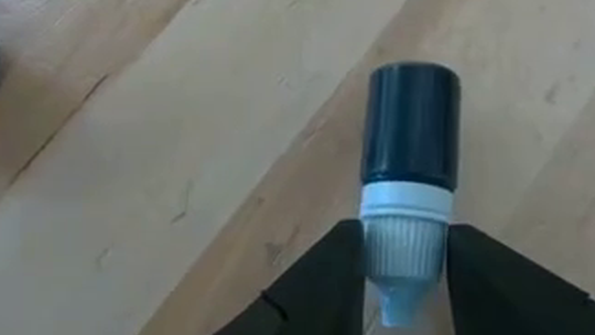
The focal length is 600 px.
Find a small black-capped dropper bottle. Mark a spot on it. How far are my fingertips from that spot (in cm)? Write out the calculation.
Where the fingertips would meet: at (406, 246), depth ≈ 11.0 cm
Small black-capped dropper bottle: at (412, 103), depth ≈ 10.7 cm
Forward = object depth - fingertip depth = 10.7 - 11.0 = -0.3 cm
Right of the fingertips ≈ 0.1 cm
Down from the fingertips ≈ -2.6 cm
Total distance = √(forward² + right² + down²) = √((-0.3)² + 0.1² + (-2.6)²) = 2.6 cm
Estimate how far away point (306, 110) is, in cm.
13.1
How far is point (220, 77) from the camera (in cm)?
13.5
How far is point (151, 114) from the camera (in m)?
0.134
